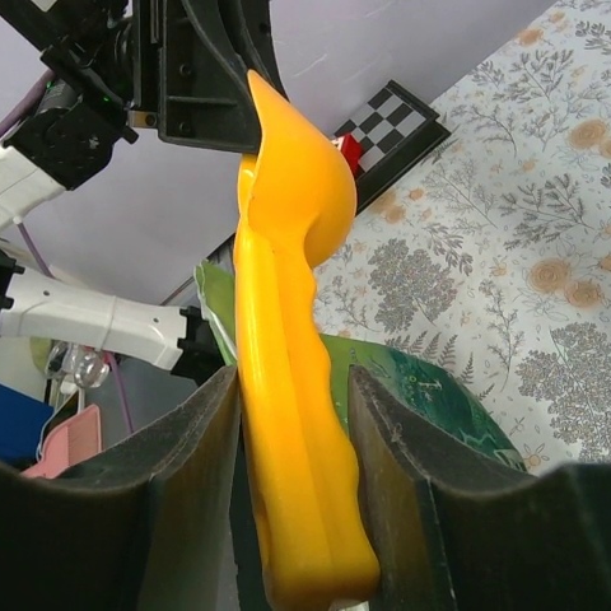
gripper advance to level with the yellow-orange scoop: 62 mm
